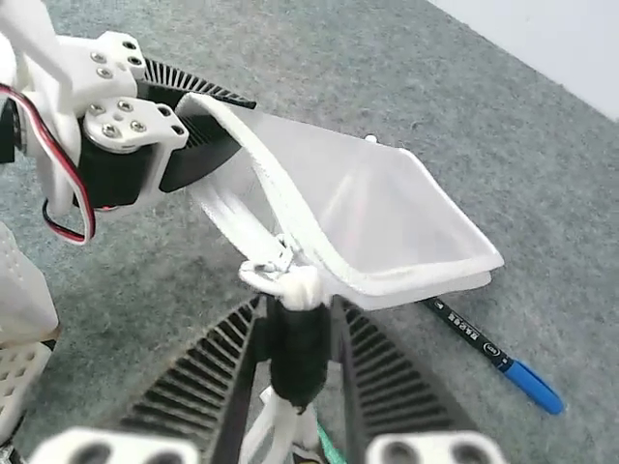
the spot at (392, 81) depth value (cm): 42
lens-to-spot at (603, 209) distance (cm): 38
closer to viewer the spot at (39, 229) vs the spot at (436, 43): spot at (39, 229)
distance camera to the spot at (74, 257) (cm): 30
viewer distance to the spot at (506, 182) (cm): 38
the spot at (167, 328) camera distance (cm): 29
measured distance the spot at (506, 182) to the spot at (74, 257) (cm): 35
